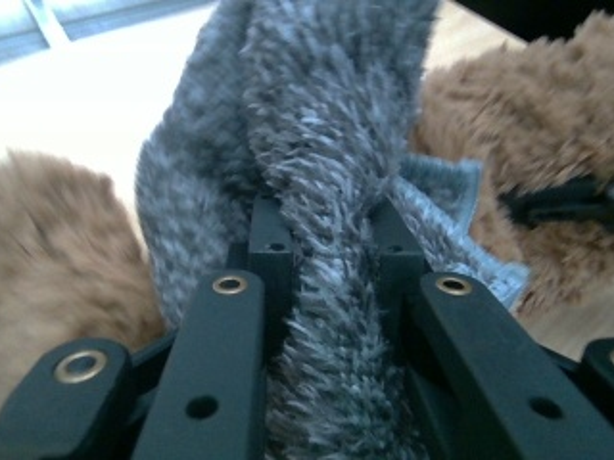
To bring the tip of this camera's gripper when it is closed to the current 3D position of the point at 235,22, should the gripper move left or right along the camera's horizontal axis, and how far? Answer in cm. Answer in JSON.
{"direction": "left", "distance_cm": 1.9}

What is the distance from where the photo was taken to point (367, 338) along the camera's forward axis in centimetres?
8.5

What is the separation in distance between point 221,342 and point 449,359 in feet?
0.11

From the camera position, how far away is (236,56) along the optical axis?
0.342 feet

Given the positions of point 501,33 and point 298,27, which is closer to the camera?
point 298,27

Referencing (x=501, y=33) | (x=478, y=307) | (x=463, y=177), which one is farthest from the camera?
(x=501, y=33)

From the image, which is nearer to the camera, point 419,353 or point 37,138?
point 419,353

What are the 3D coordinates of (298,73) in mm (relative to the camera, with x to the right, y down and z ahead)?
(-2, -36, 95)

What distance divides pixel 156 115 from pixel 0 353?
0.23 metres

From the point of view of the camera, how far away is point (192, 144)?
4.47 inches

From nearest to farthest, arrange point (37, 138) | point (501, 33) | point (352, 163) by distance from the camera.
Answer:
point (352, 163) → point (37, 138) → point (501, 33)

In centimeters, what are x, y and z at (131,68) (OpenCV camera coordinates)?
(-14.9, -13.8, 34.7)

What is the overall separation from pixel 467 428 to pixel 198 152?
0.298 feet

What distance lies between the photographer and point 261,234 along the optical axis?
0.09 meters

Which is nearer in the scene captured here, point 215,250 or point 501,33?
point 215,250

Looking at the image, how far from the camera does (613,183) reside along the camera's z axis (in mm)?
191

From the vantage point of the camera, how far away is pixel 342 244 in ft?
0.29

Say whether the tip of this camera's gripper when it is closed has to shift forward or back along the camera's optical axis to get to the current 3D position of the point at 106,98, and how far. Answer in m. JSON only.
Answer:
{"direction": "forward", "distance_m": 0.214}

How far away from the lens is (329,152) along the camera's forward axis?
93 millimetres

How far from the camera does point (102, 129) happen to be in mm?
301

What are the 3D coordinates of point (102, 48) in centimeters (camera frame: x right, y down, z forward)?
(-18.1, -16.0, 36.0)

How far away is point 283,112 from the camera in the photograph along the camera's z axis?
9.6cm

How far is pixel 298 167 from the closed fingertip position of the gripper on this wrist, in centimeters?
1.7

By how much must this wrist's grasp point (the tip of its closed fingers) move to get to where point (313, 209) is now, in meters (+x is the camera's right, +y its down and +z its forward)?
(0.001, 0.000, -0.017)

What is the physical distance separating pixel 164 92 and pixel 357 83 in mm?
280

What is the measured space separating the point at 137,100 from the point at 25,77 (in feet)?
0.31
